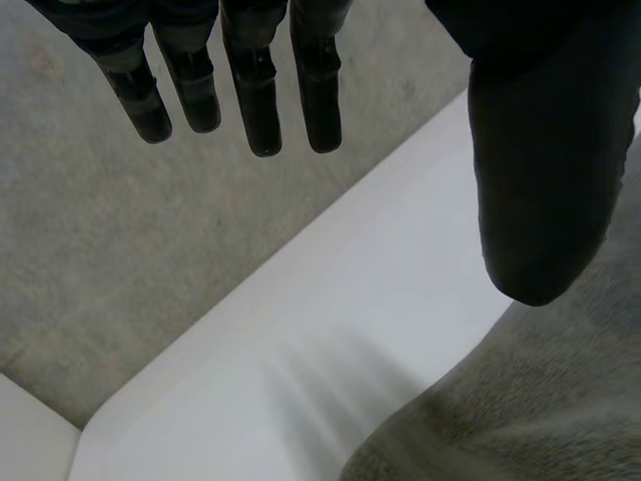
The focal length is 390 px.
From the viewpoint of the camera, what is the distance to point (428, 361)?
0.28 meters

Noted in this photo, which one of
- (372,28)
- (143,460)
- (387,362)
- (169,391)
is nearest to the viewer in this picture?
(387,362)

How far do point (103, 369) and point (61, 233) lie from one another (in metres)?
0.21

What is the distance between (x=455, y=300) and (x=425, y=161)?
1.077ft

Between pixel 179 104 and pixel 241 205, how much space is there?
175 mm

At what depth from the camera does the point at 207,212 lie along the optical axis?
2.026 ft

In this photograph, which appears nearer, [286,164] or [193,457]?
[193,457]

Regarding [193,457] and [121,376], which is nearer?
[193,457]

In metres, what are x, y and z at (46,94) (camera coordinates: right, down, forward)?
(-0.362, -0.197, 0.513)

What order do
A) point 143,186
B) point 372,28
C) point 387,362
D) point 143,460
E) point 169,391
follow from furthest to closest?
point 372,28, point 143,186, point 169,391, point 143,460, point 387,362

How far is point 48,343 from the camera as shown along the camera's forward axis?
55.9 centimetres

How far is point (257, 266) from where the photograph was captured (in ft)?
2.17

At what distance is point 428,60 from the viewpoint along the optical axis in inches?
28.74

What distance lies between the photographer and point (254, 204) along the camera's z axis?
0.65m

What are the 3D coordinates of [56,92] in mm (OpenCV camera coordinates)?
(-351, -201, 516)

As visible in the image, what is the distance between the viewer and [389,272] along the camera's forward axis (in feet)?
1.35

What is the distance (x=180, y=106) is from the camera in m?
0.57

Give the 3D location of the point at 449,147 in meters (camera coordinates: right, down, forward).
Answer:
(0.191, -0.144, 0.586)

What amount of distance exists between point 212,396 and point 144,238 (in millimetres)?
282

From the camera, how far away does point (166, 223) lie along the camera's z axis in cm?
59.6

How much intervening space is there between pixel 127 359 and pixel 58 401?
0.11 meters

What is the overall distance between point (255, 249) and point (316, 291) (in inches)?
8.58
